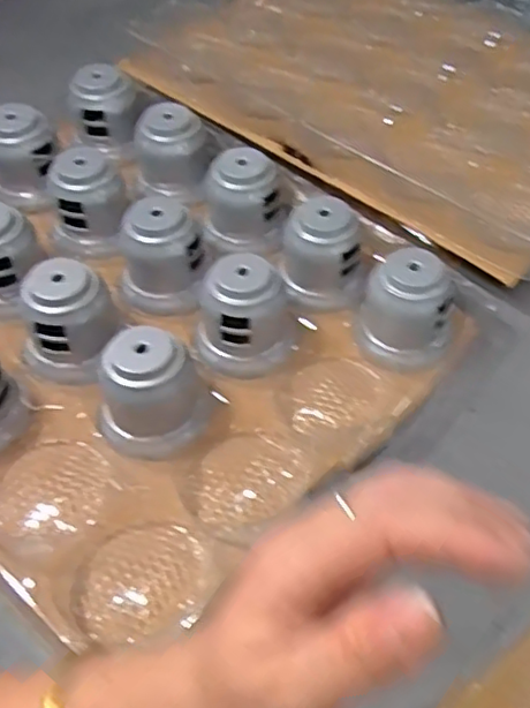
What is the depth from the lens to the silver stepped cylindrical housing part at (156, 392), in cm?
54.6
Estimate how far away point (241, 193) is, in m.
0.645
